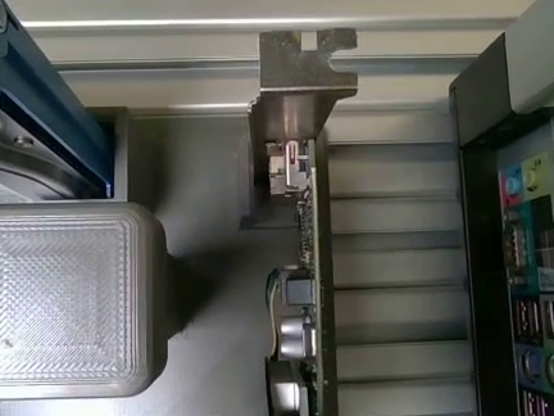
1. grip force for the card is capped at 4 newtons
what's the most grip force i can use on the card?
4 newtons
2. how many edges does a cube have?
a cube has twelve edges.
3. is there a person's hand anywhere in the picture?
no, no hand in view
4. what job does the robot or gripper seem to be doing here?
it looks like it's handling a computer expansion card, maybe to pick it up or install it.
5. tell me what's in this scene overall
a computer expansion card with a metal bracket is seen edge-on in the middle, in front of grey ridged surfaces. a grey textured pad and a blue part are on the left, and a row of colourful computer ports runs along the right edge.
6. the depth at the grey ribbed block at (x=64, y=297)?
6.8 centimeters.
